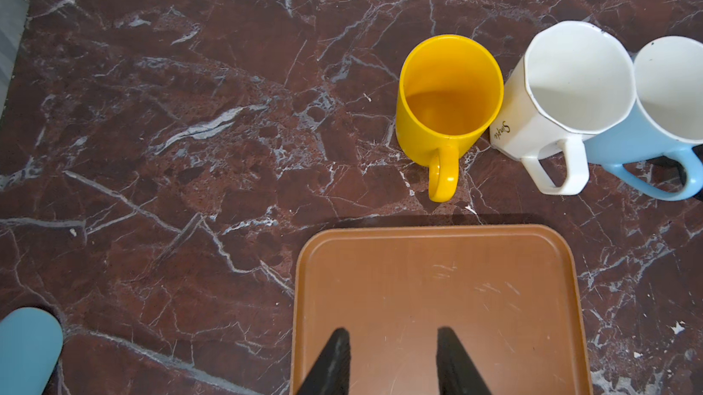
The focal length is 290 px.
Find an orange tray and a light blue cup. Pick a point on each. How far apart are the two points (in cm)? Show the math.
Orange tray: at (390, 284), depth ≈ 28.2 cm
Light blue cup: at (686, 106), depth ≈ 24.1 cm
Gap in the image plane ≈ 29.3 cm
Depth gap = 28.2 − 24.1 = 4.1 cm
Total distance = √(gap in the image plane² + depth gap²) = √(29.3² + 4.1²) = 29.6 cm
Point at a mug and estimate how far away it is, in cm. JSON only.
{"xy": [570, 85], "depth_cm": 25.4}
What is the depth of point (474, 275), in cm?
28.6
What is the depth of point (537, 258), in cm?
29.0
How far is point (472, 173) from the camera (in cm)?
31.0
